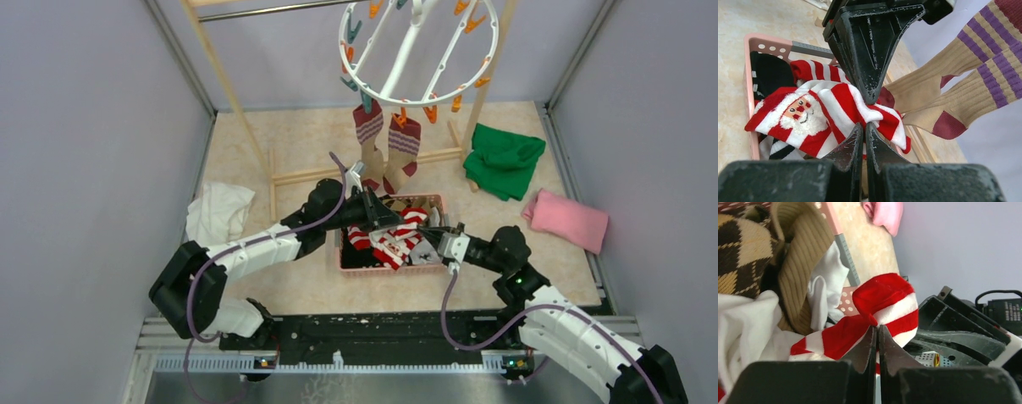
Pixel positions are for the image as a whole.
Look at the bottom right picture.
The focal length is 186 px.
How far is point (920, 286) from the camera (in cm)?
74.7
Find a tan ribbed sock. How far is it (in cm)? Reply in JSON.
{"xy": [795, 266], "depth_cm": 20.0}
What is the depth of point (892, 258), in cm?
62.1
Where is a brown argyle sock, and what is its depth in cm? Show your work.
Location: (732, 253)
Edges: (726, 293), (736, 218)
Span in the image = √((736 - 726)² + (293 - 218)²) = 76 px
True span ≈ 5.5 cm
Distance = focal length · true span / span in the image = 186 · 5.5 / 76 = 13.5 cm
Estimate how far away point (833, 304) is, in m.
0.29
